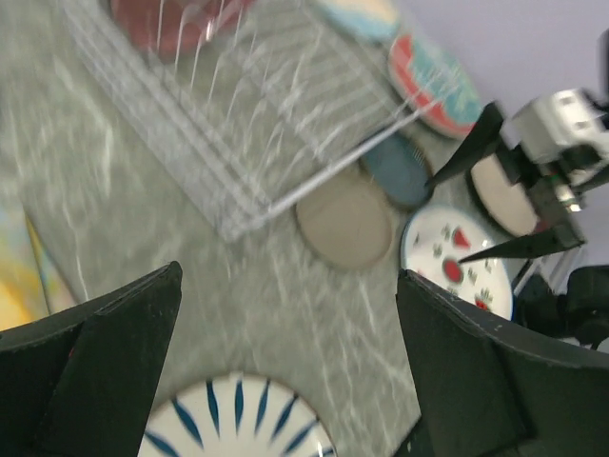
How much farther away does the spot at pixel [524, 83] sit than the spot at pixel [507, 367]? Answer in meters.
0.613
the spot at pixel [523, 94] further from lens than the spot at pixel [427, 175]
Yes.
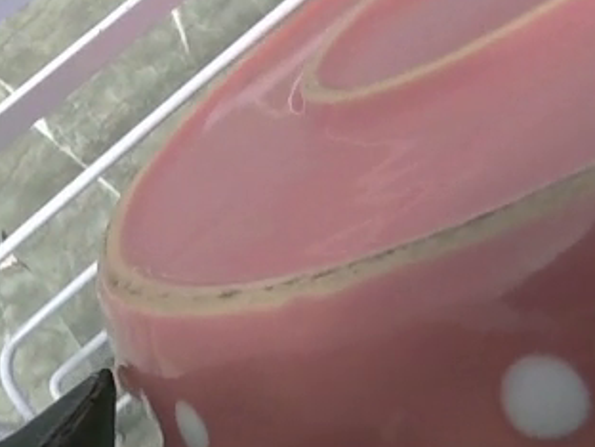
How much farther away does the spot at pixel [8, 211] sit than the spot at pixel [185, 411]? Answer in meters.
0.179
